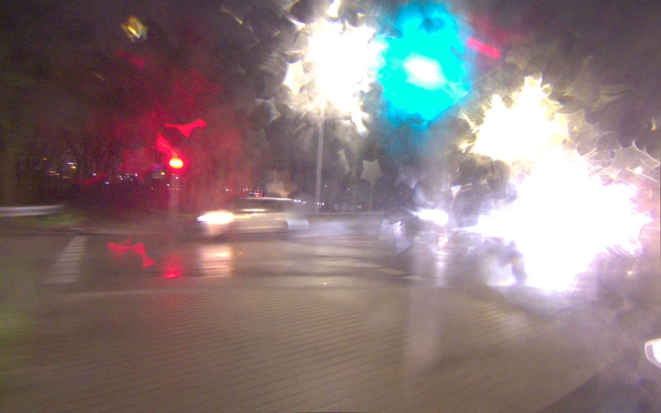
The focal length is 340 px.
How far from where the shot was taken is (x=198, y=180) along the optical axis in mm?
21006

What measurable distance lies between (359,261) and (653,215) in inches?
735

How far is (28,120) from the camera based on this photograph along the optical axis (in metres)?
13.7

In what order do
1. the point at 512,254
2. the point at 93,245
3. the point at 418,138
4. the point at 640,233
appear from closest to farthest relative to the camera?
the point at 418,138
the point at 93,245
the point at 512,254
the point at 640,233

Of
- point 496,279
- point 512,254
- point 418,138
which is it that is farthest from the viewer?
point 512,254

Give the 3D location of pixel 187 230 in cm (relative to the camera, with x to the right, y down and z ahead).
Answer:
(-574, 82, 1334)

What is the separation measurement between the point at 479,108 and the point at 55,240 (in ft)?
36.3

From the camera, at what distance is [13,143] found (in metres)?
14.8

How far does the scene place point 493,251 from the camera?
10.1 metres

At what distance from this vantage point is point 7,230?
10922 mm

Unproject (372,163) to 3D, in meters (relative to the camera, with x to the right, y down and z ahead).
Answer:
(2.85, -3.15, 24.37)

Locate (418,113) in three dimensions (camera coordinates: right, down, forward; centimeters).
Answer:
(79, -85, 315)

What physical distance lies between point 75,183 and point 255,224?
41916 mm

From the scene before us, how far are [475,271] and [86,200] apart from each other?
39724 millimetres

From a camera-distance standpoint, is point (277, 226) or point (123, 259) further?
point (277, 226)

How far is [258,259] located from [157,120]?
68.3 ft

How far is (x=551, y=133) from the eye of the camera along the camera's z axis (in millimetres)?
18873

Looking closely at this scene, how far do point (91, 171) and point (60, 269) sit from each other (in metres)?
40.5

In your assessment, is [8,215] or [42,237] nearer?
[42,237]

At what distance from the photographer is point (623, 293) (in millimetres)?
5956

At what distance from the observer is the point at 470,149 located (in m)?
30.7

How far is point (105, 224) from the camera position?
13.7 metres

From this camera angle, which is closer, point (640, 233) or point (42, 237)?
point (42, 237)
